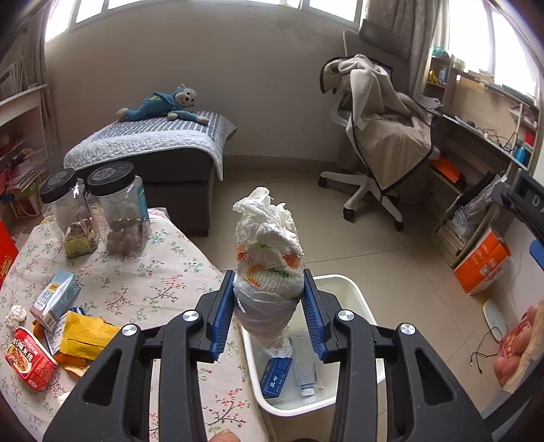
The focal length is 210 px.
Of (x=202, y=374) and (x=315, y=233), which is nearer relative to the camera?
(x=202, y=374)

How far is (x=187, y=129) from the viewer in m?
0.569

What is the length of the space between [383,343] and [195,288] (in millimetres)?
313

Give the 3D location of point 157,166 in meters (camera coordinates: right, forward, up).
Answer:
(-0.321, 0.533, 0.171)

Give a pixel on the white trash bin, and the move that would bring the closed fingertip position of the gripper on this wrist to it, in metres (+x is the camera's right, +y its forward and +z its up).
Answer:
(354, 289), offset (0.163, 0.230, -0.087)

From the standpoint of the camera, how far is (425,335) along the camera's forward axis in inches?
20.84

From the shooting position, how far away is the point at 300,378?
1.285 feet

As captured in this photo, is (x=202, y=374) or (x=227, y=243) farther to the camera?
(x=227, y=243)

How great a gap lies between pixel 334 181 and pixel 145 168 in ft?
3.538

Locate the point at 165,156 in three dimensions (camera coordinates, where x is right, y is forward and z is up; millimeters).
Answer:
(-290, 518, 193)

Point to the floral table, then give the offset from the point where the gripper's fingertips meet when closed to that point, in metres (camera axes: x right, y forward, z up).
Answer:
(153, 272), offset (-0.203, 0.196, -0.049)

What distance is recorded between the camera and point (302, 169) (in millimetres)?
1352

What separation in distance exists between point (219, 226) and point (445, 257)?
1220mm

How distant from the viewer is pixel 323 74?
2.640 ft

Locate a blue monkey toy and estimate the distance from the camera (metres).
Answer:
(160, 105), 0.689 metres

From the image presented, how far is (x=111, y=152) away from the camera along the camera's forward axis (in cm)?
47.6

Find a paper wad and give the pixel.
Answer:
[16, 315]

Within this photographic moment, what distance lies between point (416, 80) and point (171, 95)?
1.399 metres

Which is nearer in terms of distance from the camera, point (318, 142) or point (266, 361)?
point (266, 361)

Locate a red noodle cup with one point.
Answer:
[29, 362]

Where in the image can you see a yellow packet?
(87, 335)

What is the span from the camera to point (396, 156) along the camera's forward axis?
26.95 inches

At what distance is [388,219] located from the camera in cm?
107.6
